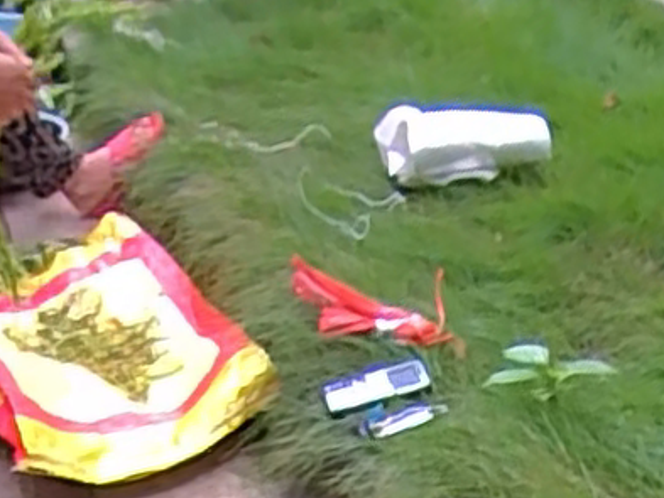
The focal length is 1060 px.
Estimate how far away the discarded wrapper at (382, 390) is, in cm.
126.8
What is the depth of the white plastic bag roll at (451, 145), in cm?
188.9
